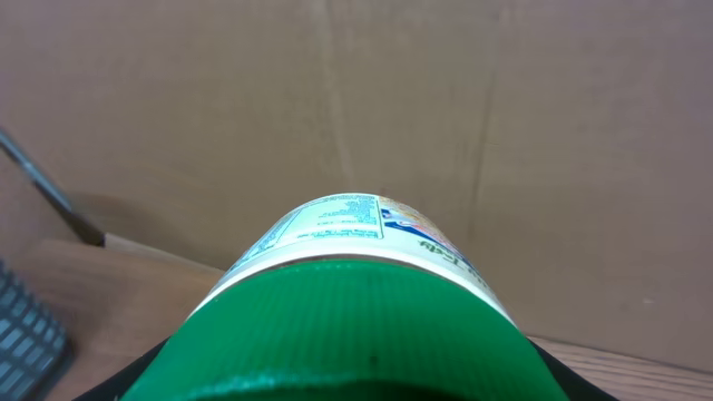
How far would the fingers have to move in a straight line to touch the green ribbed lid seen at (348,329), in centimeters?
Approximately 4.0 centimeters
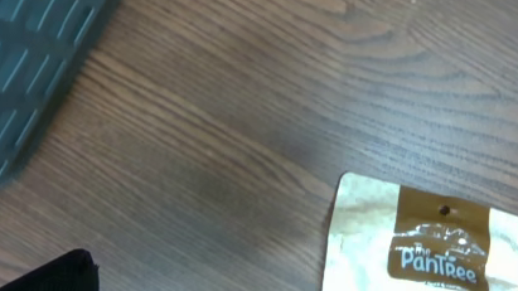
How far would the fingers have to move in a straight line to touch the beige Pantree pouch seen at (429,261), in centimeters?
Approximately 21.1 centimeters
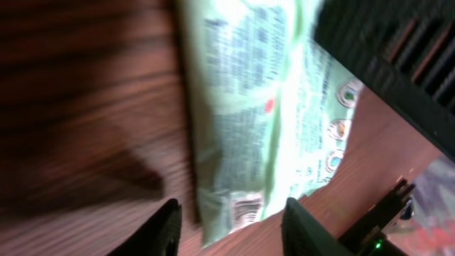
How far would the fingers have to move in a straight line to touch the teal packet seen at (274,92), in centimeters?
Approximately 5.1 centimeters
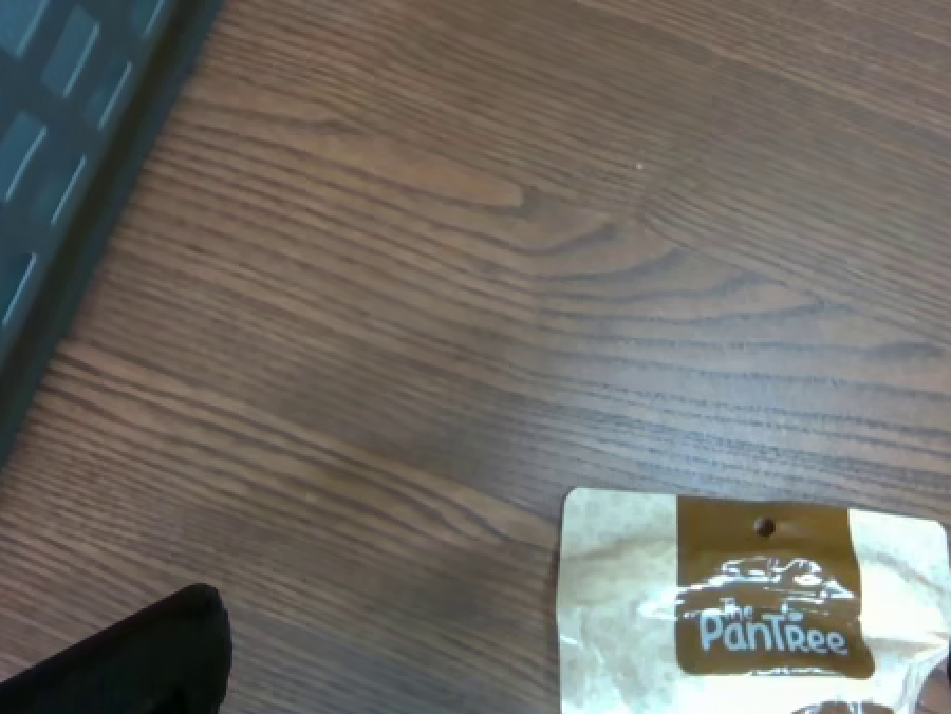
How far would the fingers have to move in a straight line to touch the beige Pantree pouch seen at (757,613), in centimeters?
Approximately 17.3 centimeters
